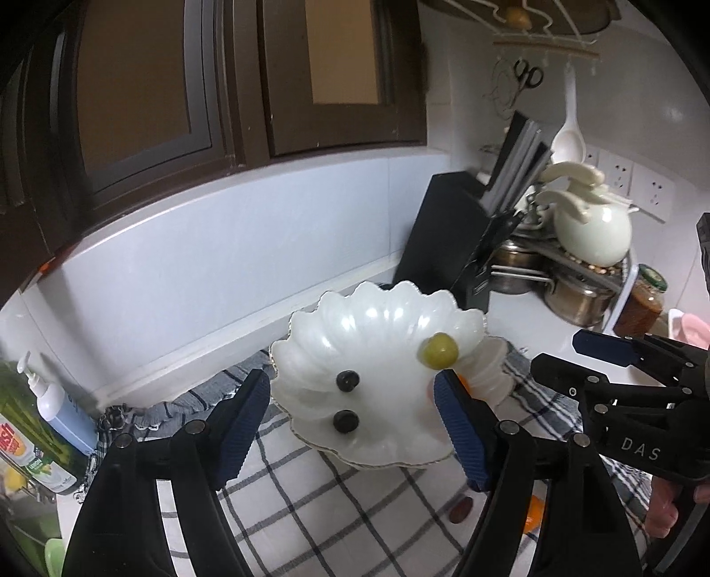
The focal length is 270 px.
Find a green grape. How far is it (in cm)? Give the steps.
Pixel: (439, 350)
Edges: (426, 365), (453, 338)
Span in pixels = √((453 - 426)² + (365 - 338)²) = 38 px
Physical span ≈ 4.9 cm
Distance from the camera = focal length · physical span / span in pixels = 270 · 4.9 / 38 = 34.8 cm
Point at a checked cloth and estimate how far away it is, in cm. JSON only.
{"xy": [319, 501], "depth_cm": 22.3}
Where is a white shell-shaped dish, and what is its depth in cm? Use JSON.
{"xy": [377, 310], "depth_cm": 41.1}
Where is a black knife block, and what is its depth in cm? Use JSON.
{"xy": [452, 235], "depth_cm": 34.7}
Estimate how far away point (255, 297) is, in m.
0.382
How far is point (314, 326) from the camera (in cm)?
37.5
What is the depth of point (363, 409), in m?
0.309
